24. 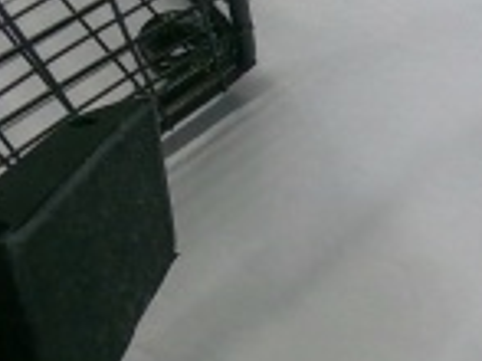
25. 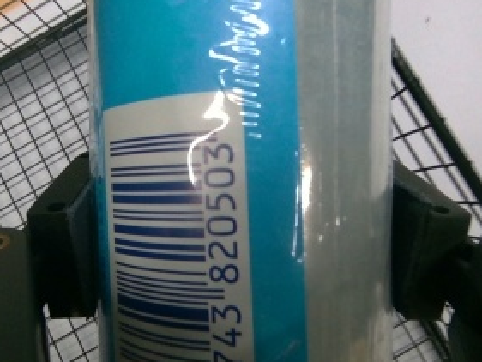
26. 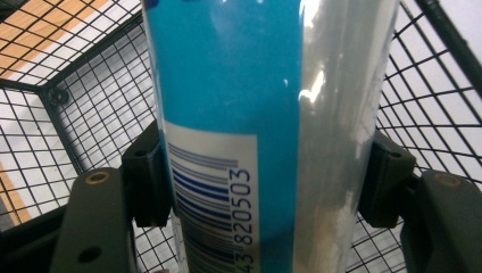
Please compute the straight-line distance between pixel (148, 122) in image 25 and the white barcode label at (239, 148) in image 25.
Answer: approx 1.7 centimeters
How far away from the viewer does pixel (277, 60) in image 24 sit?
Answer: Pixel (277, 60) in image 24 sits about 15.4 centimeters away.
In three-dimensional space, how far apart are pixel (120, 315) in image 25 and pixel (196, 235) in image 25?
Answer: About 2.4 centimeters.
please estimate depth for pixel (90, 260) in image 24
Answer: Somewhere near 8.6 centimeters.
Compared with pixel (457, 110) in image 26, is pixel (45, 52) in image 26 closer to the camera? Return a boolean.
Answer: False
